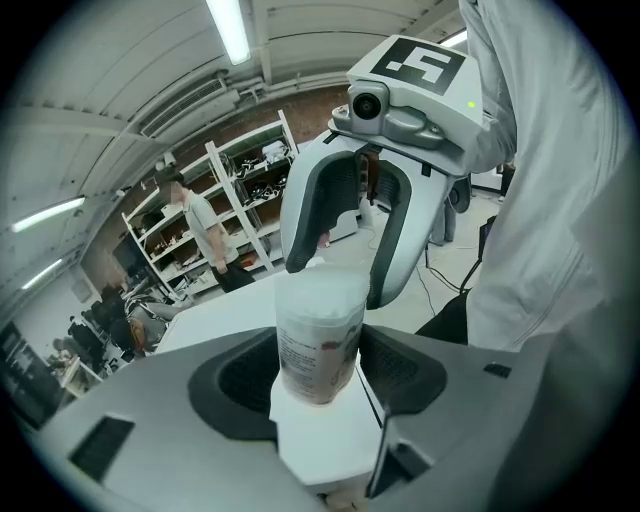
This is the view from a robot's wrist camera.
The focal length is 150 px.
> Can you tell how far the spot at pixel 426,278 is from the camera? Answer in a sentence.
The spot at pixel 426,278 is at a depth of 161 centimetres.
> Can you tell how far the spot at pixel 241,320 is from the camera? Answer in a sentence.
The spot at pixel 241,320 is at a depth of 51 centimetres.
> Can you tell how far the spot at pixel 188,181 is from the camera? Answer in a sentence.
The spot at pixel 188,181 is at a depth of 223 centimetres.
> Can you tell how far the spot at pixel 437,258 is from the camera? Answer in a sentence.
The spot at pixel 437,258 is at a depth of 176 centimetres.
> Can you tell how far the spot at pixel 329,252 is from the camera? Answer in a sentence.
The spot at pixel 329,252 is at a depth of 263 centimetres.
